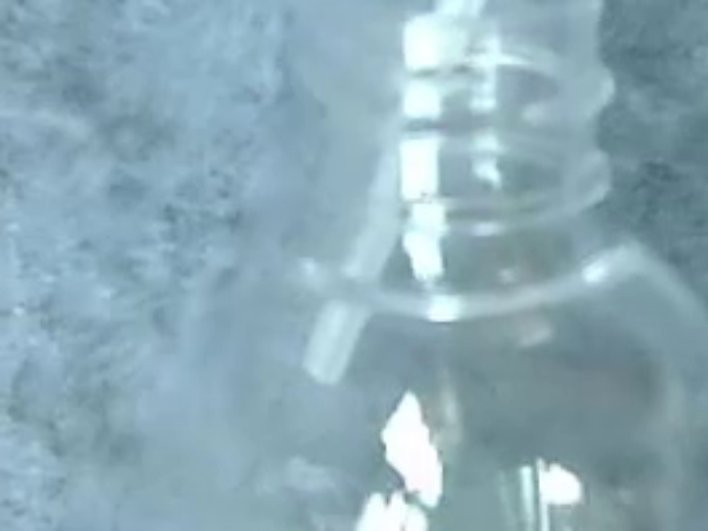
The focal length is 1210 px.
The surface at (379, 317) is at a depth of 11.3 cm.
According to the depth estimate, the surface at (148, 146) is 11.3 cm from the camera.
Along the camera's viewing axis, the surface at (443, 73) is 10.5 cm out.
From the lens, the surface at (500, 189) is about 10.9 cm away.
